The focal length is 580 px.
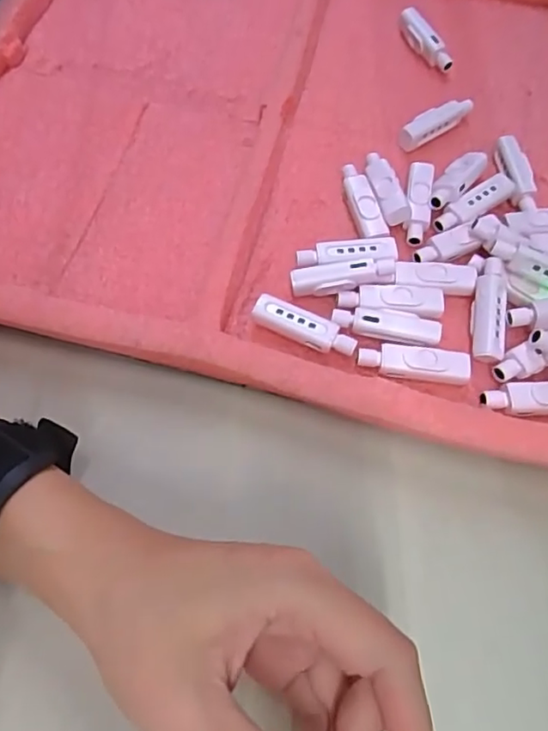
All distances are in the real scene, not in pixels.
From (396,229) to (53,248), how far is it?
0.646 feet

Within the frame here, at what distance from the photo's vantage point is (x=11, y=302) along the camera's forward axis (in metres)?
0.29

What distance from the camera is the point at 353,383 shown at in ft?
0.92

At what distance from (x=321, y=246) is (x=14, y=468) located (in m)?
0.19

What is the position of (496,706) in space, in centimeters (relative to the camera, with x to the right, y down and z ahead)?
(9.3, 14.2, 25.5)

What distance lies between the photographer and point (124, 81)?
0.38 meters

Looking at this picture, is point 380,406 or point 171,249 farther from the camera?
point 171,249

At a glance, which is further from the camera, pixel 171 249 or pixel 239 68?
pixel 239 68

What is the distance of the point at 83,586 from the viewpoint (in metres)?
0.21

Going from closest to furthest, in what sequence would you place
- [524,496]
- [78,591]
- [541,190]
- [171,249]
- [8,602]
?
[78,591] < [8,602] < [524,496] < [171,249] < [541,190]

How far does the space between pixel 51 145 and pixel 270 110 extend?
140 millimetres

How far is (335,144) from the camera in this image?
364 mm

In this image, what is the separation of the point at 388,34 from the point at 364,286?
0.706ft

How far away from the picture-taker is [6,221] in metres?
0.33

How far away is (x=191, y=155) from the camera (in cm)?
35.5

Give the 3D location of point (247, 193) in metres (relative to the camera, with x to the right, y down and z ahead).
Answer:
(-0.015, -0.098, 0.324)

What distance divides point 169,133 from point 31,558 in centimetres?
26.5

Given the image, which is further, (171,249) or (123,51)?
(123,51)

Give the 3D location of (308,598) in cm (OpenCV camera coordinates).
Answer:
(1.1, 7.5, 19.4)

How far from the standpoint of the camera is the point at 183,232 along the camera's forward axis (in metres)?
0.33

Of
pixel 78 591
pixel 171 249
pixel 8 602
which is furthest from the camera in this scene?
pixel 171 249

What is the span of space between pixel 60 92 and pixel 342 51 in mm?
193

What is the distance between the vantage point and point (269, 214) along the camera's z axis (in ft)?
1.12
